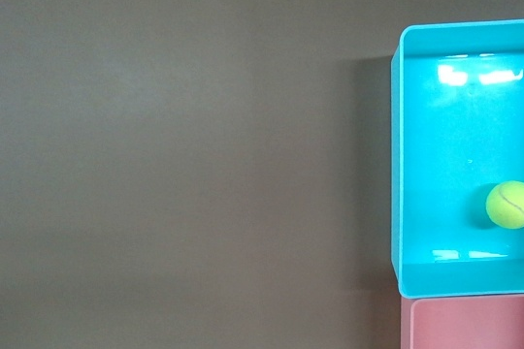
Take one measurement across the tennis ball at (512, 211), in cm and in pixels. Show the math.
Real size ≈ 6.6 cm
Edges: (512, 180), (512, 229)
Size in the image = 229 − 180 = 49 px
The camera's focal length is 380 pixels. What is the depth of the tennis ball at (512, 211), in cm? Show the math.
Depth = focal length × real size / size in the image = 380 × 6.6 / 49 = 51.2 cm
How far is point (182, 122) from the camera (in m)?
0.521
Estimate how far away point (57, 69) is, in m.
0.506
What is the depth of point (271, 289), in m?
0.580
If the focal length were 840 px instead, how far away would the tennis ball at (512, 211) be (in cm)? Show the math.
Depth = focal length × real size / size in the image = 840 × 6.6 / 49 = 113.1 cm
